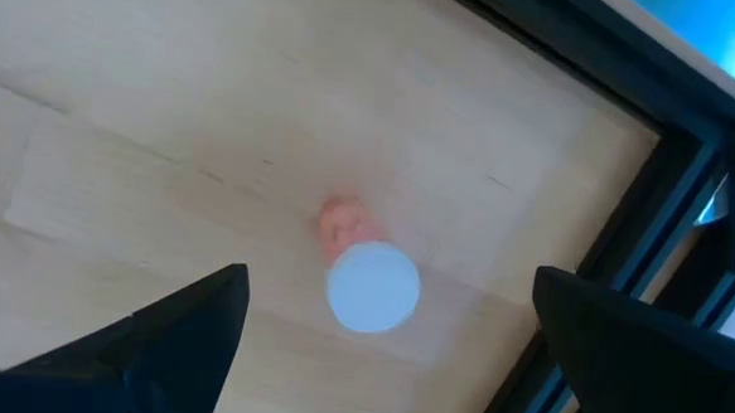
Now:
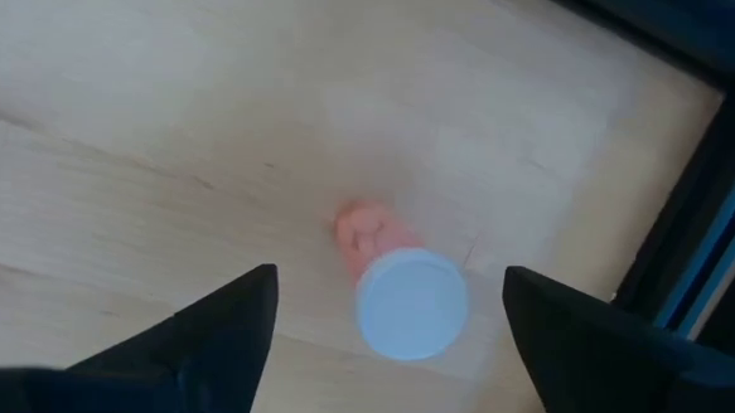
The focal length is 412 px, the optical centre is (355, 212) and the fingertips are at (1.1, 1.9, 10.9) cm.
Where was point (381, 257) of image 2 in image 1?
[352, 248]
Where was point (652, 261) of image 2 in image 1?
[593, 268]
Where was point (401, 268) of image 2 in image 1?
[366, 258]
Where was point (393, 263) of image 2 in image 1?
[361, 253]
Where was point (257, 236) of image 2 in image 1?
[249, 223]
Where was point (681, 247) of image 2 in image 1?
[614, 260]
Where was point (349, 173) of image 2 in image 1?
[333, 174]
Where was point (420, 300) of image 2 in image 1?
[379, 284]
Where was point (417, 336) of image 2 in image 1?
[374, 313]
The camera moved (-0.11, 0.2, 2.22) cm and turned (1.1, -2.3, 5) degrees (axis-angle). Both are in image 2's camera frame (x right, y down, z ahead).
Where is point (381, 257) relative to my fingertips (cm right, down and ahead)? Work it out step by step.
Match in image 1: (352, 248)
Lens distortion: small
Corrected for the turn = (352, 248) rotated by (-1.1, 2.3, -5) degrees = (372, 255)
Shift in x = 372 − 381 = -9 px, too small to triangulate
Estimated depth ≈ 9.4 cm
Right of the camera = (x − centre x) × depth ÷ focal length = (381 − 355) × 9.4 ÷ 412 = 0.6 cm
Down from the camera = (y − centre y) × depth ÷ focal length = (257 − 212) × 9.4 ÷ 412 = 1.0 cm
Offset = (right, down, depth) − fingertips = (0.6, 1.0, 9.4) − (1.1, 1.9, 10.9) = (-0.5, -0.9, -1.5) cm
Between the fingers? maybe
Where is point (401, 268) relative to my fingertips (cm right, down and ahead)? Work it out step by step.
Match in image 1: (366, 258)
Lens distortion: small
Corrected for the turn = (366, 258) rotated by (-1.1, 2.3, -5) degrees = (387, 264)
Shift in x = 387 − 401 = -14 px
Pixels from centre = 387 − 355 = 32 px
Depth = (focal length × move right − pixels from centre × move ahead) ÷ shift = (412 × (-0.11) − 32 × 2.22) ÷ (-14) = (-45.32 − 71.04) ÷ (-14) = -116.36 ÷ (-14) = 8.3 cm
Right of the camera = (x − centre x) × depth ÷ focal length = (401 − 355) × 8.3 ÷ 412 = 0.9 cm
Down from the camera = (y − centre y) × depth ÷ focal length = (268 − 212) × 8.3 ÷ 412 = 1.1 cm
Offset = (right, down, depth) − fingertips = (0.9, 1.1, 8.3) − (1.1, 1.9, 10.9) = (-0.2, -0.8, -2.6) cm
Between the fingers? maybe
